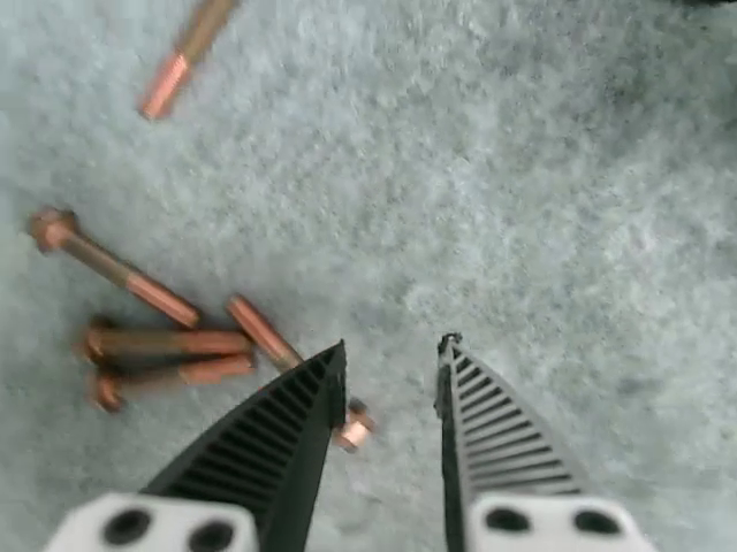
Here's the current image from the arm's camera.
how far away is the spot at pixel (640,224) from the camera in this shot
I need it in cm. Number only. -> 17.7
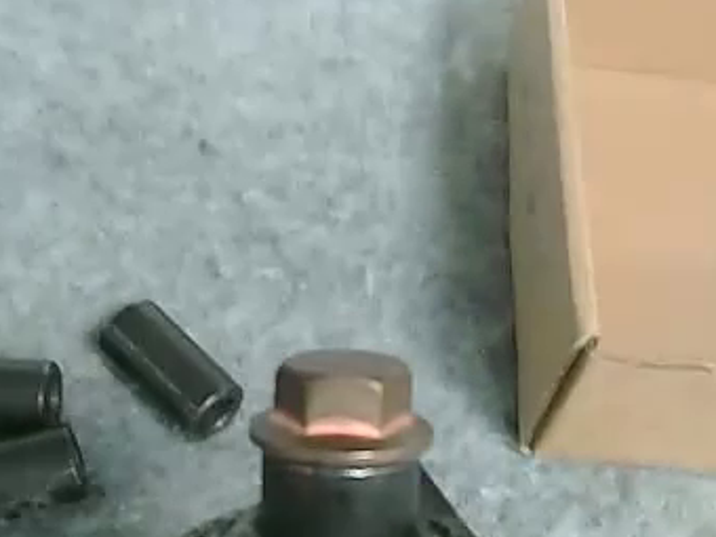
how far away is the spot at pixel (211,36) from the camera in this shot
I need it in cm. Number only. -> 32.0
